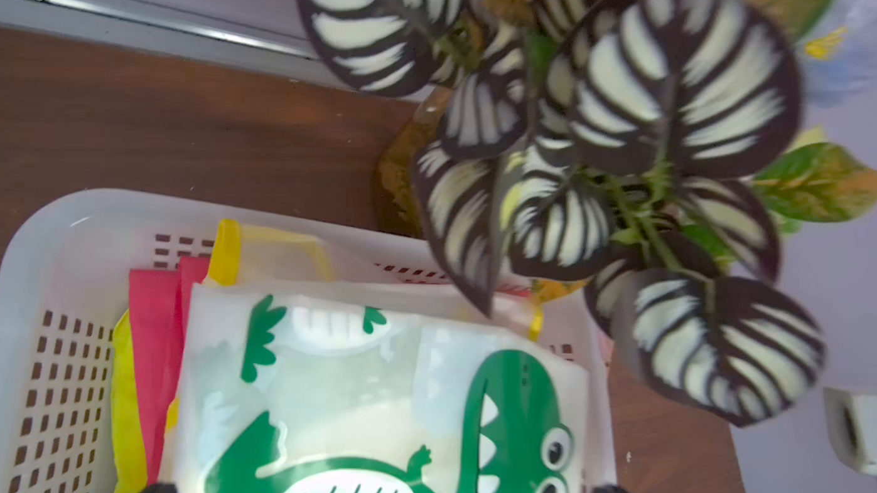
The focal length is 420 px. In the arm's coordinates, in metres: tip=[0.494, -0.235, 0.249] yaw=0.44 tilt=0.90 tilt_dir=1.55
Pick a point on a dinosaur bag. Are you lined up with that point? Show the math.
Dinosaur bag: pixel (380, 448)
Spot straight below the gripper: (271, 447)
Error right in the picture: about 0.050 m
Error up in the picture: about -0.002 m
Picture right, in the arm's axes = (cos(yaw), sin(yaw)) = (cos(0.44), sin(0.44)) = (0.905, 0.426)
Picture up, in the arm's axes = (-sin(yaw), cos(yaw)) = (-0.426, 0.905)
Move = error right * picture right + error up * picture up = 0.050 * (0.905, 0.426) + (-0.002) * (-0.426, 0.905) = (0.046, 0.019) m
New position = tip + move = (0.494, -0.235) + (0.046, 0.019) = (0.540, -0.216) m
Length of the move = sqrt(0.046^2 + 0.019^2) = 0.050 m
Lined up (within 0.02 m)? 0.050 >= 0.02, so no
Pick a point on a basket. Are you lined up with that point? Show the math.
Basket: pixel (24, 485)
Spot straight below the gripper: (271, 447)
Error right in the picture: about -0.088 m
Error up in the picture: about -0.011 m
Picture right, in the arm's axes = (cos(yaw), sin(yaw)) = (cos(0.44), sin(0.44)) = (0.905, 0.426)
Picture up, in the arm's axes = (-sin(yaw), cos(yaw)) = (-0.426, 0.905)
Move = error right * picture right + error up * picture up = -0.088 * (0.905, 0.426) + (-0.011) * (-0.426, 0.905) = (-0.075, -0.047) m
New position = tip + move = (0.494, -0.235) + (-0.075, -0.047) = (0.419, -0.282) m
Length of the move = sqrt((-0.075)^2 + (-0.047)^2) = 0.089 m
Lined up (within 0.02 m)? 0.089 >= 0.02, so no
